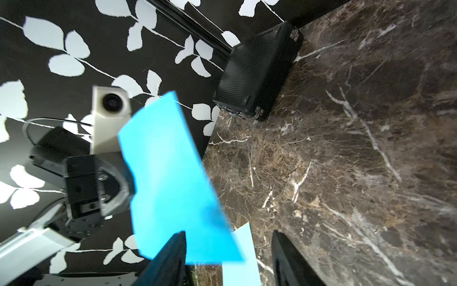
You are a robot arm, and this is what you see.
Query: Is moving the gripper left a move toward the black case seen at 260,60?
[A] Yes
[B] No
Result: [B]
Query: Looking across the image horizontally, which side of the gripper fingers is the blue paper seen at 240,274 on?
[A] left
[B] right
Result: [B]
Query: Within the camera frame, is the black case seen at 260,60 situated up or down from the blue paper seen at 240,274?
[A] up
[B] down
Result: [A]
